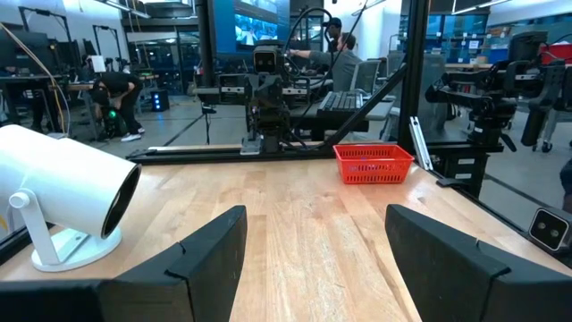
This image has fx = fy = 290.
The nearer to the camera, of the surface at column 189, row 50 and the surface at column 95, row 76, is the surface at column 95, row 76.
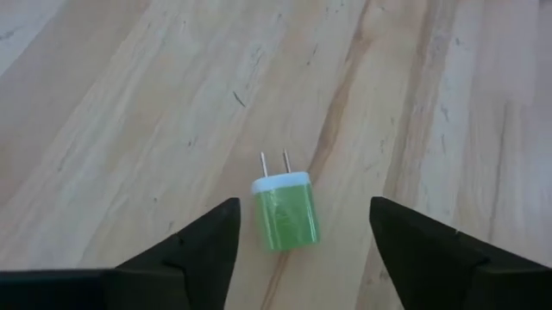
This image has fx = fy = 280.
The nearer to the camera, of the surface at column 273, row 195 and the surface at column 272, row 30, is the surface at column 273, row 195.
